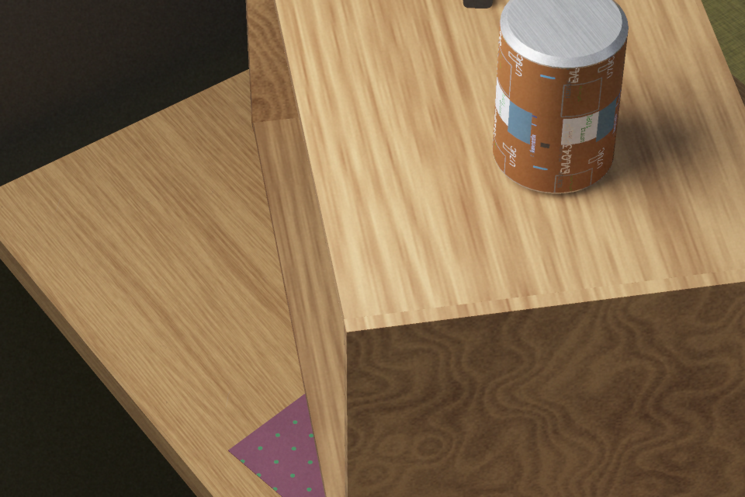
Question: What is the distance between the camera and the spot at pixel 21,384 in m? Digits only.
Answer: 2.01

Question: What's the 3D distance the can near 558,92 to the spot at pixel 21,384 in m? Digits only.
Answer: 0.84

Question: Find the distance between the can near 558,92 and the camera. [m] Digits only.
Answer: 1.30

